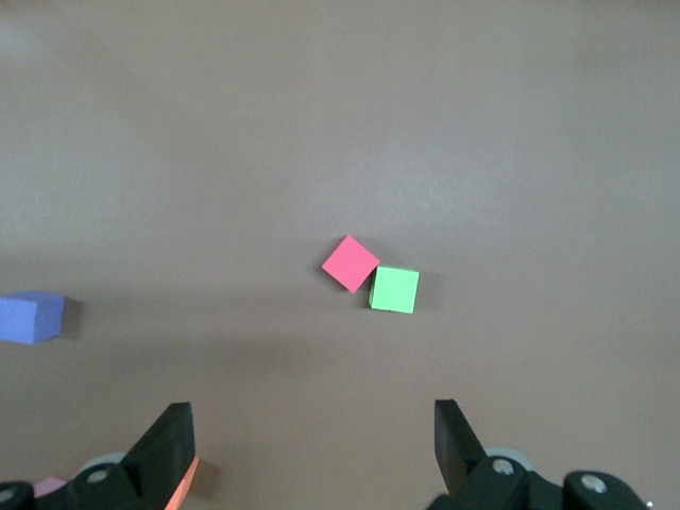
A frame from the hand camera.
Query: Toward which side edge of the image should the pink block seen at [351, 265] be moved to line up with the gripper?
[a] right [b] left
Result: b
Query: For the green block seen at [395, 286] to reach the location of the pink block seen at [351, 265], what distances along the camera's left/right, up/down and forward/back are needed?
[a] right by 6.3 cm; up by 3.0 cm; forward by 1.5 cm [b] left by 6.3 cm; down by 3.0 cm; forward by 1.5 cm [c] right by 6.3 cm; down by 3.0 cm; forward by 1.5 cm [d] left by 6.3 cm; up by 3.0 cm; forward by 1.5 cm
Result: d
